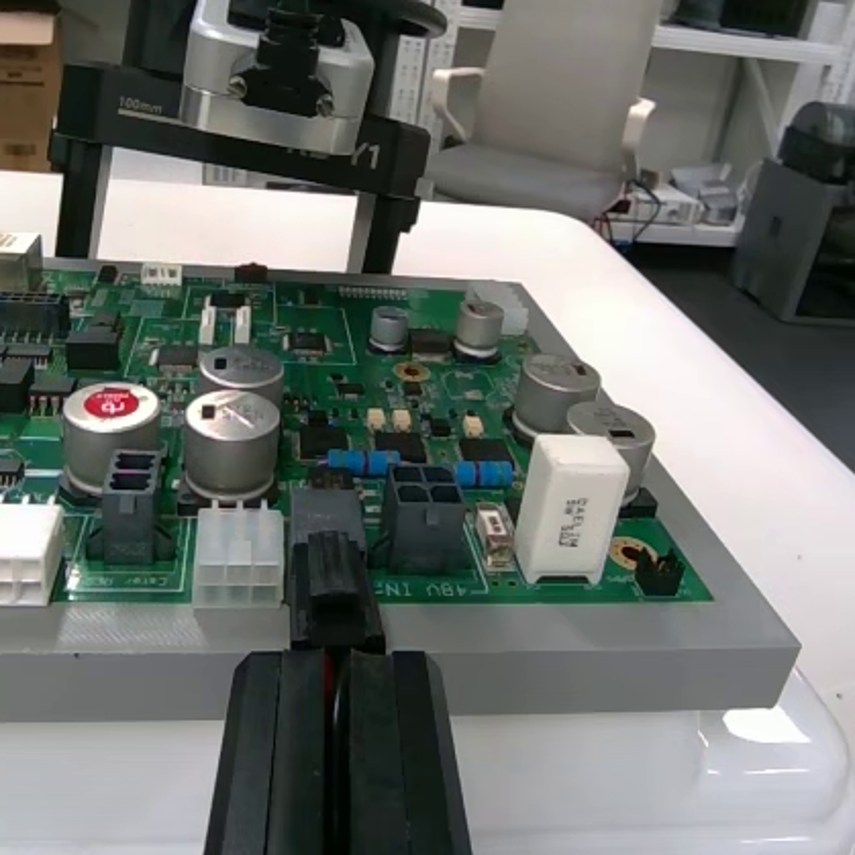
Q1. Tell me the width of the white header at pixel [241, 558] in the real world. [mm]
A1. roughly 14 millimeters

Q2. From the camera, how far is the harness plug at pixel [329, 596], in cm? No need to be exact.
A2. It's 11 centimeters away.

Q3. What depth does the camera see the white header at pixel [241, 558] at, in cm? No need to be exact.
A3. Close to 12 centimeters.

